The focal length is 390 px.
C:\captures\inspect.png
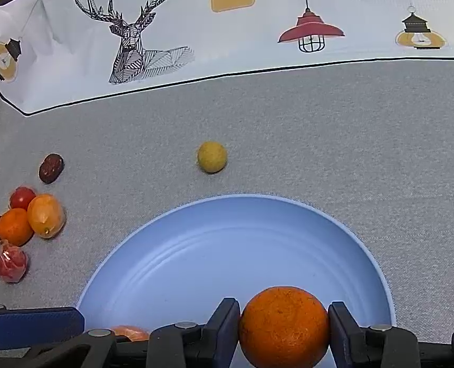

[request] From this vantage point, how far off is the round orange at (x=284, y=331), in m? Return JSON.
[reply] {"answer_m": 0.123}
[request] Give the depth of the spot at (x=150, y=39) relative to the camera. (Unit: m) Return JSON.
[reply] {"answer_m": 0.540}
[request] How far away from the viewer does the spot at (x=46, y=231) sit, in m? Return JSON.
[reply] {"answer_m": 0.329}
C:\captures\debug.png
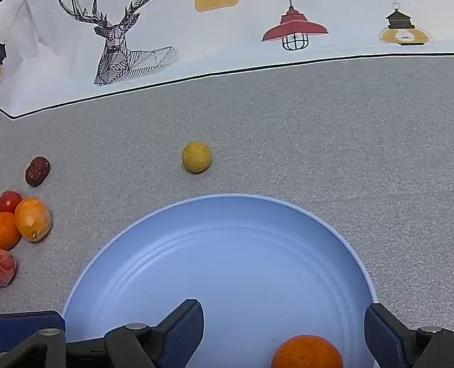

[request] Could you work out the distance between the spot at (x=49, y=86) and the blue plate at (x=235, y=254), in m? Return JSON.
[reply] {"answer_m": 0.443}
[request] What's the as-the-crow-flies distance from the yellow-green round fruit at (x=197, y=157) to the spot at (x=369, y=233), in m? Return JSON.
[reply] {"answer_m": 0.160}
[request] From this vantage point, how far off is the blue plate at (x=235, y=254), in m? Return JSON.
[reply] {"answer_m": 0.269}
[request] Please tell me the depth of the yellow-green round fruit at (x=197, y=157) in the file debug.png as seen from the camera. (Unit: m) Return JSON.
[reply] {"answer_m": 0.344}
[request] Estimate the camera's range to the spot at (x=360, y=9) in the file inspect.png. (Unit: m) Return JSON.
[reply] {"answer_m": 0.463}
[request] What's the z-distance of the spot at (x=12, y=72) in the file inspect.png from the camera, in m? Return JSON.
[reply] {"answer_m": 0.524}
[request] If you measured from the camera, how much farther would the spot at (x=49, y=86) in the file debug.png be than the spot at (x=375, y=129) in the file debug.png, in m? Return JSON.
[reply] {"answer_m": 0.213}
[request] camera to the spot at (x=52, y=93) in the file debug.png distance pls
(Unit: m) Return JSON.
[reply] {"answer_m": 0.535}
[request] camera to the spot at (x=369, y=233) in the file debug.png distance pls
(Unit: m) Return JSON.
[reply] {"answer_m": 0.263}
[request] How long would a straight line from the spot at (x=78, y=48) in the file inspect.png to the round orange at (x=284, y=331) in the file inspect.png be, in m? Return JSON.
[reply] {"answer_m": 0.597}
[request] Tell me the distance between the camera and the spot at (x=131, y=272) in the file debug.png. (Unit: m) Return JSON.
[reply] {"answer_m": 0.275}
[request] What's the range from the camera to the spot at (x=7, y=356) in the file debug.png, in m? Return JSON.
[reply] {"answer_m": 0.076}
